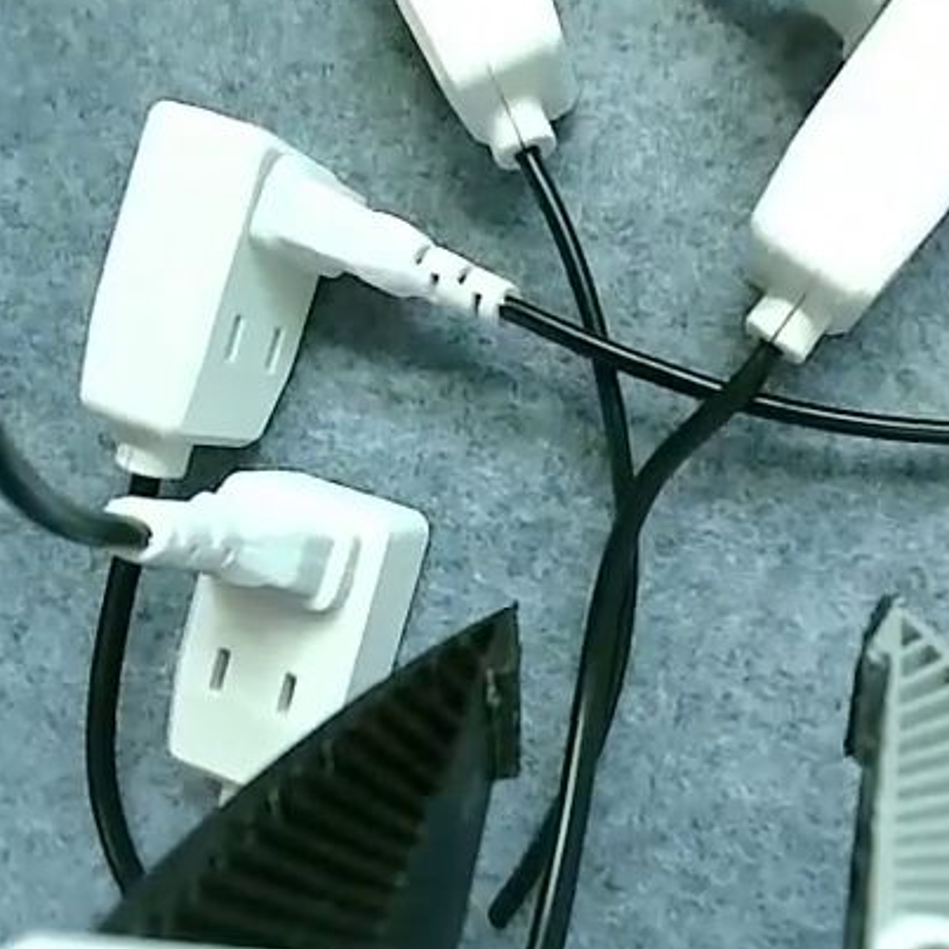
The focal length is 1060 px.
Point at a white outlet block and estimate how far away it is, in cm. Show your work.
Position in the image: (267, 669)
Edges: (171, 721), (426, 524)
Apparent size = √((426 - 171)² + (721 - 524)²) = 322 px
Actual size ≈ 5.0 cm
Depth = focal length · actual size / apparent size = 1060 · 5.0 / 322 = 16.5 cm
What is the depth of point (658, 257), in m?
0.166
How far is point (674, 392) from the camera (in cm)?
16.6
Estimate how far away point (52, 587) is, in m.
0.196
